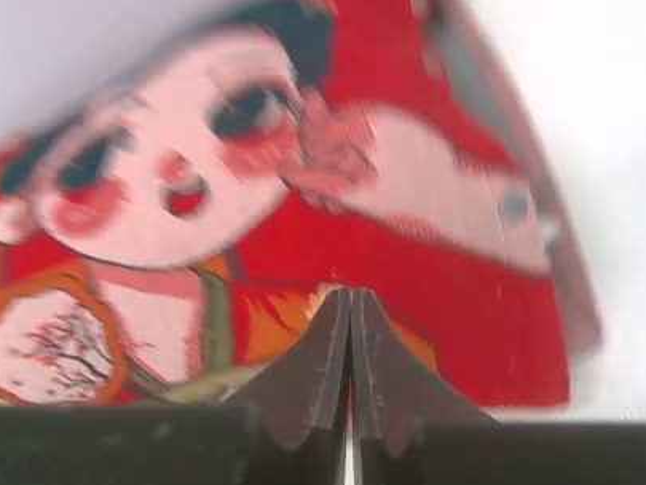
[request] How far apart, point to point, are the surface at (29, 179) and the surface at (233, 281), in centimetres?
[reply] 16.8 cm
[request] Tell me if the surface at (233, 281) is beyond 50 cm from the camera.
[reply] No
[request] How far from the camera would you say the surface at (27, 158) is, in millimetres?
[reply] 422 mm
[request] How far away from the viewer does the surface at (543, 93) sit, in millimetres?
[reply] 468 mm
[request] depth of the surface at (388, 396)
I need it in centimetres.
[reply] 8.6 cm
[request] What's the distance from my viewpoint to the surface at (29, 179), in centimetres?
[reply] 40.7 cm
